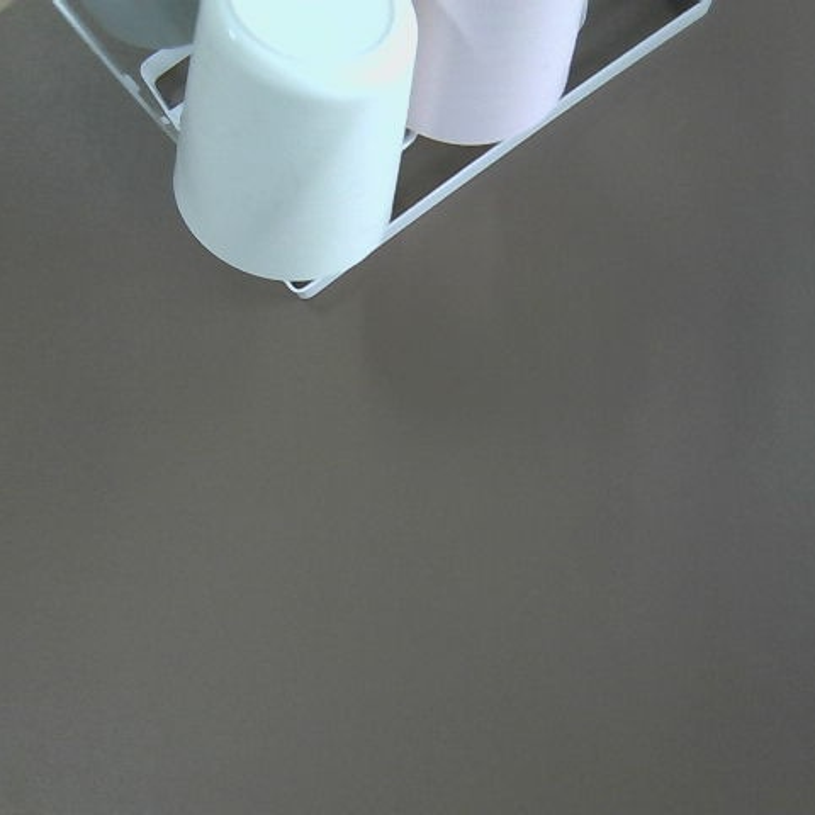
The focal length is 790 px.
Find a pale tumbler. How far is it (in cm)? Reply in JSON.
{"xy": [297, 84], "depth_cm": 18.6}
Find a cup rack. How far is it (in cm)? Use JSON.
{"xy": [627, 29], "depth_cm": 32.7}
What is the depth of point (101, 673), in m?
0.310
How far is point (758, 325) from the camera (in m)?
0.308
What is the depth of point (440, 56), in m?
0.227
